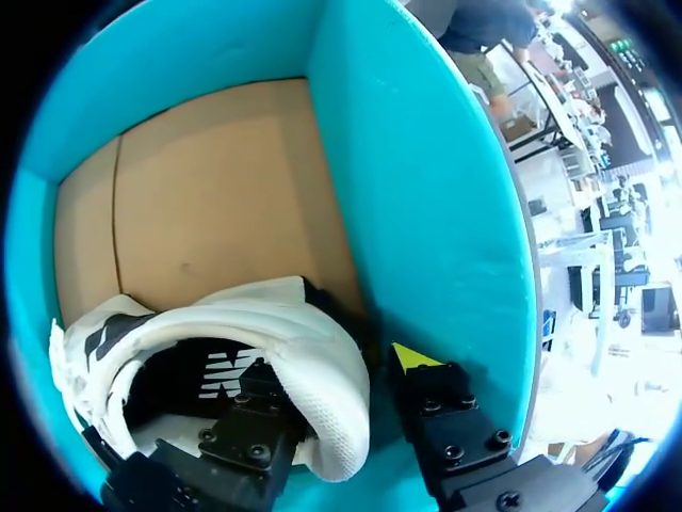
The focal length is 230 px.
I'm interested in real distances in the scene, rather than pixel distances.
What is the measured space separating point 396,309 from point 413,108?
108mm

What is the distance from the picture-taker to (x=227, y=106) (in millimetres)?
141

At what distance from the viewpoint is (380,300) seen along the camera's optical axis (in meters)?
0.15

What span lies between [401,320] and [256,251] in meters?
0.11

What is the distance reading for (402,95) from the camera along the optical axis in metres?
0.07

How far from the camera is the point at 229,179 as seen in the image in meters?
0.14

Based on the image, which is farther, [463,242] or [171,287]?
[171,287]

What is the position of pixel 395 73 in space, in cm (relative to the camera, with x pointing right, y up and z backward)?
(1.7, 7.9, -6.8)

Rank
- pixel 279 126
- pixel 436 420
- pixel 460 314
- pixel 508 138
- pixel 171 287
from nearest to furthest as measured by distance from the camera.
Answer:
1. pixel 436 420
2. pixel 460 314
3. pixel 171 287
4. pixel 279 126
5. pixel 508 138

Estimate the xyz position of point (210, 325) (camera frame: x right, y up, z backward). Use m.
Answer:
(-0.053, -0.023, -0.067)

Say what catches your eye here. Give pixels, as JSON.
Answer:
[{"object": "white shoe", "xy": [309, 340]}]

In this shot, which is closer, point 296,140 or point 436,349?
point 436,349

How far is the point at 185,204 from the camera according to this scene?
133 millimetres

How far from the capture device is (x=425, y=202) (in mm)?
83

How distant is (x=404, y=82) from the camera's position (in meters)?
0.07

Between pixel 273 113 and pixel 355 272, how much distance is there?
6.18 inches

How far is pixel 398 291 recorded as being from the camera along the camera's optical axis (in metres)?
0.13

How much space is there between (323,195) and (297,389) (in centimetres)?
14.3
